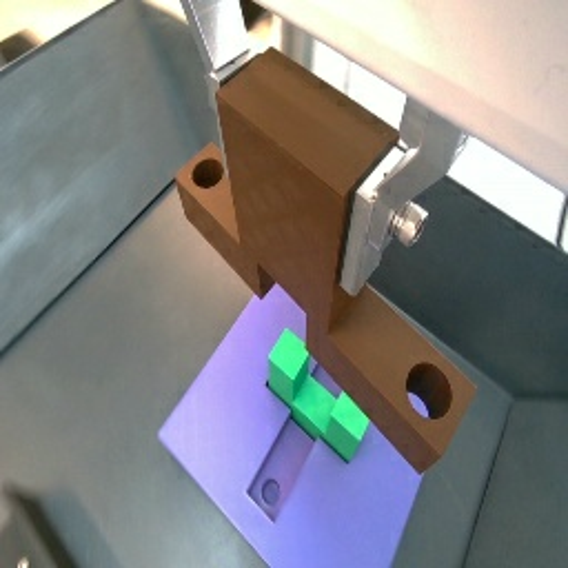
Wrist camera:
Measured in 3D, the distance from the spot at pixel (489, 506) to the spot at pixel (296, 504) is 21 cm.
Measured in 3D, the distance from the spot at pixel (338, 513) to the spot at pixel (92, 529) is 26 cm.
Measured in 3D, the distance from the spot at pixel (495, 471) to the spot at pixel (296, 362) is 25 cm.
In this image, the depth of the spot at pixel (338, 513) is roughly 32 cm.
The camera depth at the spot at pixel (489, 506) is 36 cm.
The camera sees the spot at pixel (495, 471) at a depth of 38 cm.
The depth of the spot at pixel (296, 504) is 32 cm.
